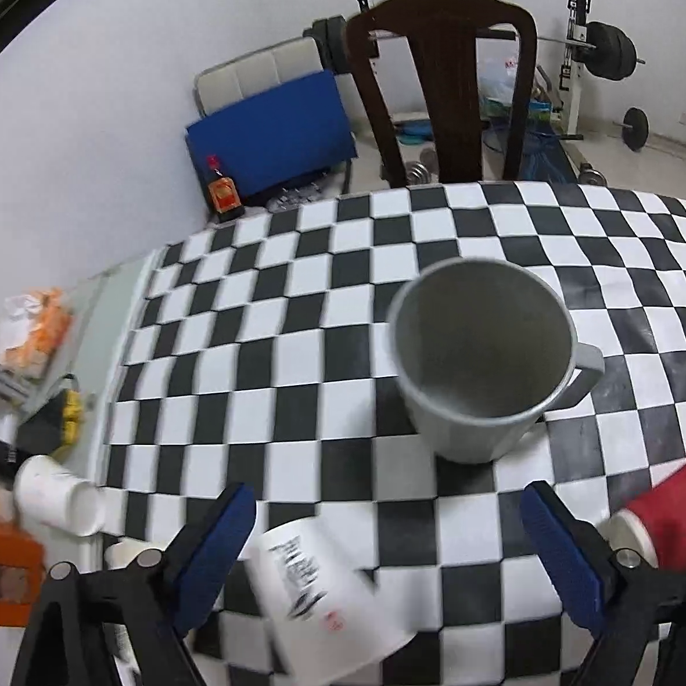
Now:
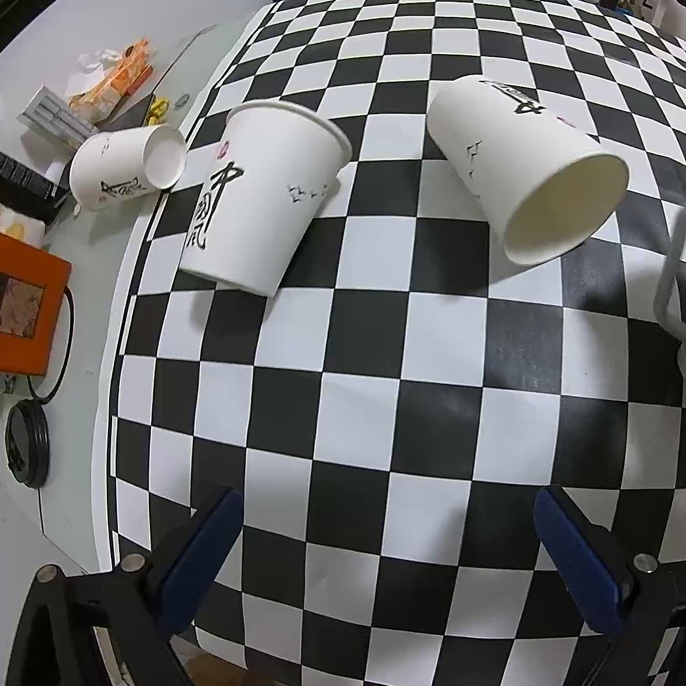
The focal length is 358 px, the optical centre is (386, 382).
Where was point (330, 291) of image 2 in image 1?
[223, 663]
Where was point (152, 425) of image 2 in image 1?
out of view
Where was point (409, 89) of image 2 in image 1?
[253, 458]
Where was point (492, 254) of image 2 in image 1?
hidden
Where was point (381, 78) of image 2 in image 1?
[231, 436]
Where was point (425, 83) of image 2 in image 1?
[266, 448]
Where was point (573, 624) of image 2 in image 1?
out of view
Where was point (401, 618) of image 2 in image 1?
out of view
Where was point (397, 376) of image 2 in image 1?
out of view
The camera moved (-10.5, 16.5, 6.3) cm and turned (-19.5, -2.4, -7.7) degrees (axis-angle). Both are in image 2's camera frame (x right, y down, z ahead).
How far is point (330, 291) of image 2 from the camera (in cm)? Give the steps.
In image 1: (223, 663)
Lens distortion: too large to triangulate
Estimated depth ~ 18.1 cm
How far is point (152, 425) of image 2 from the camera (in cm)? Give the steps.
In image 1: out of view, so can't triangulate
Estimated depth ~ 19.3 cm
